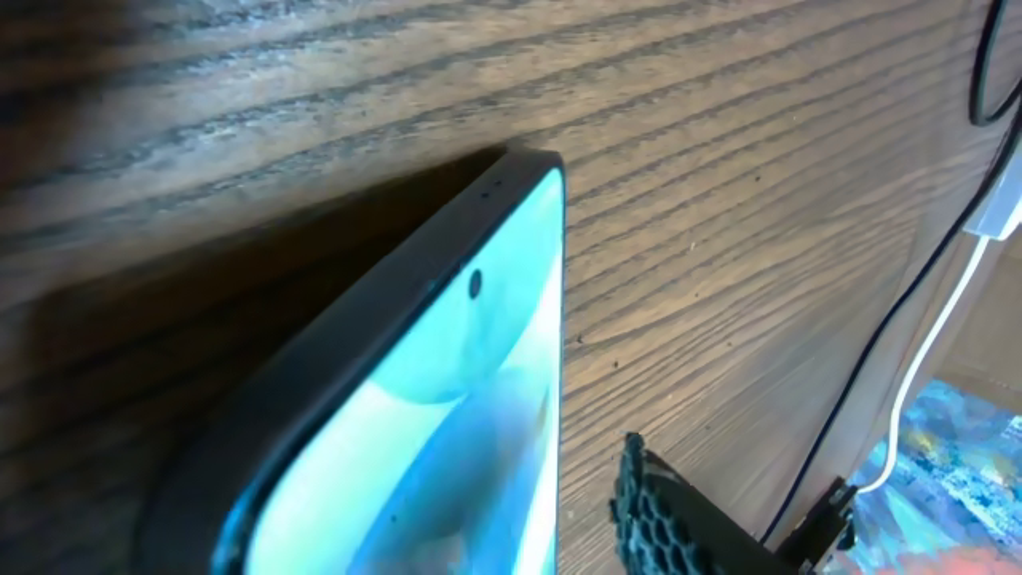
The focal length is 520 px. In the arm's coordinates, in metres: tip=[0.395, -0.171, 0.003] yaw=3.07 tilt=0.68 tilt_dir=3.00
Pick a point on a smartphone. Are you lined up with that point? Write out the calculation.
Smartphone: pixel (371, 465)
Going straight down, the gripper lands at: (453, 418)
Error right in the picture ~ -0.027 m
Error up in the picture ~ 0.028 m, after correcting for the viewing angle (in raw pixels, the point is below the landing spot)
Picture right, in the arm's axes = (cos(yaw), sin(yaw)) = (cos(3.07), sin(3.07)) = (-0.997, 0.072)
Picture up, in the arm's axes = (-sin(yaw), cos(yaw)) = (-0.072, -0.997)
Move = error right * picture right + error up * picture up = -0.027 * (-0.997, 0.072) + 0.028 * (-0.072, -0.997) = (0.025, -0.030) m
New position = tip + move = (0.395, -0.171) + (0.025, -0.030) = (0.420, -0.201) m
Length of the move = sqrt(0.025**2 + (-0.030)**2) = 0.039 m
Lined up (within 0.02 m)? 0.039 >= 0.02, so no
